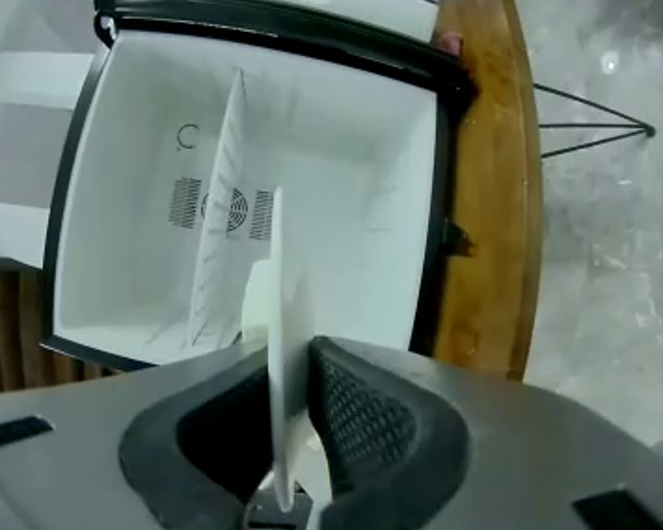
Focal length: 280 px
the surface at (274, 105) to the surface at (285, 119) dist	0.04 m.
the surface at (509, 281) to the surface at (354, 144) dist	0.33 m.
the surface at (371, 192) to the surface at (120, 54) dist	0.46 m.
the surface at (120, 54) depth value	0.23 m.
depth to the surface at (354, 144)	0.48 m.
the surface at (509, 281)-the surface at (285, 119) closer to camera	The surface at (509, 281).
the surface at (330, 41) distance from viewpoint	0.28 m.
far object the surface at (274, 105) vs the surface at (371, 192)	The surface at (371, 192).
